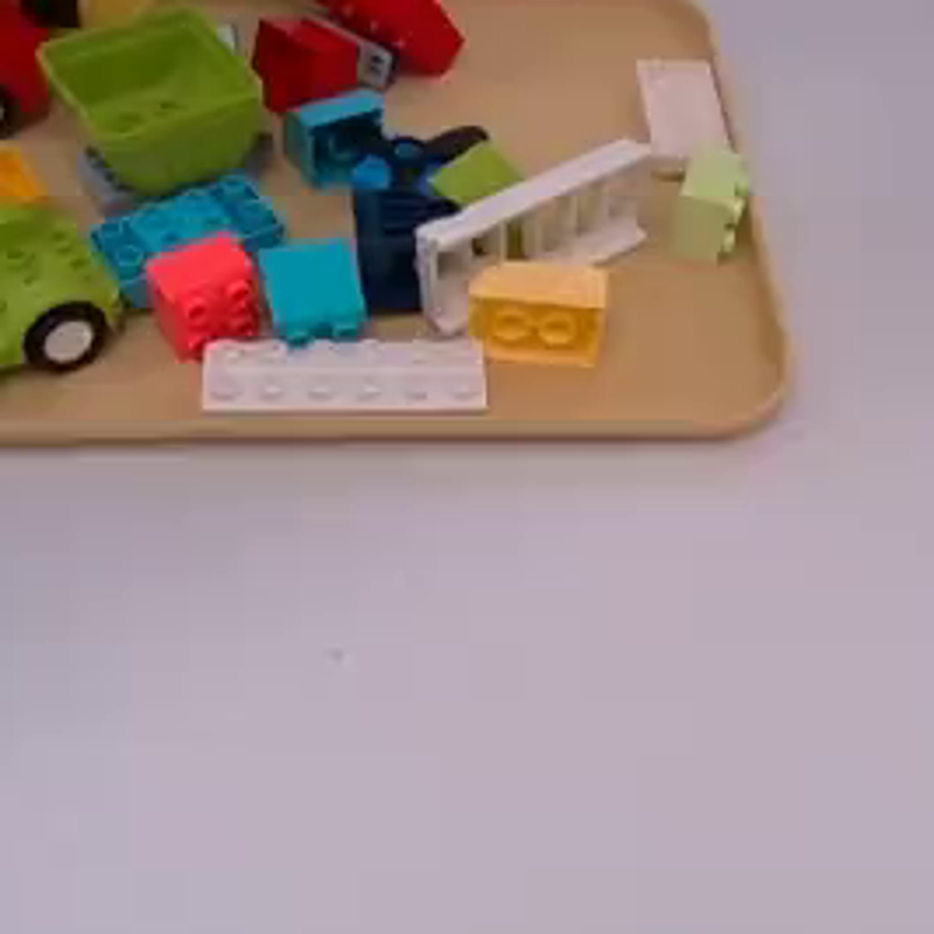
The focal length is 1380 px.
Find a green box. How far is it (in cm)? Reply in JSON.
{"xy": [155, 92], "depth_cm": 52.5}
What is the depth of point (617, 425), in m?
0.474
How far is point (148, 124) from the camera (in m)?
0.483
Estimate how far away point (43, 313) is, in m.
0.451
